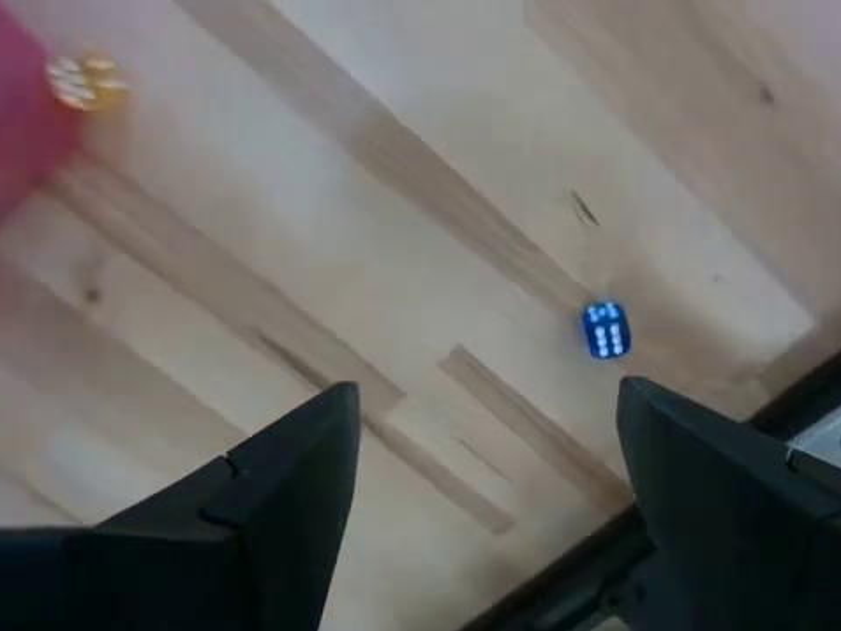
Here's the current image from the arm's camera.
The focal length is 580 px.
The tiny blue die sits nineteen centimetres from the camera.
